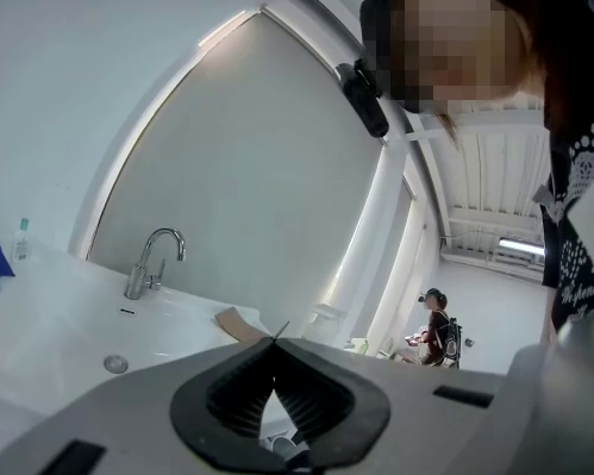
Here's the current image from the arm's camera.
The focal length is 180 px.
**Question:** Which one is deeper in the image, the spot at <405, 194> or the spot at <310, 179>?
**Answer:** The spot at <405, 194>

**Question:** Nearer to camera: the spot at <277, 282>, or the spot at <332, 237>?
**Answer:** The spot at <277, 282>

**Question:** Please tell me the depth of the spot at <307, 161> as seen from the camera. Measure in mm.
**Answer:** Roughly 1117 millimeters

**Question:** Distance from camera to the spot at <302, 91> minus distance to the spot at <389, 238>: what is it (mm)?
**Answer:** Roughly -979 millimeters

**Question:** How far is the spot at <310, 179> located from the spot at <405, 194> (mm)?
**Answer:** Roughly 1728 millimeters

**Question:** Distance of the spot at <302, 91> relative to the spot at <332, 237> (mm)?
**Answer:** Roughly 1048 millimeters

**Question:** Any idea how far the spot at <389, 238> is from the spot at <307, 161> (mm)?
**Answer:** Roughly 1430 millimeters

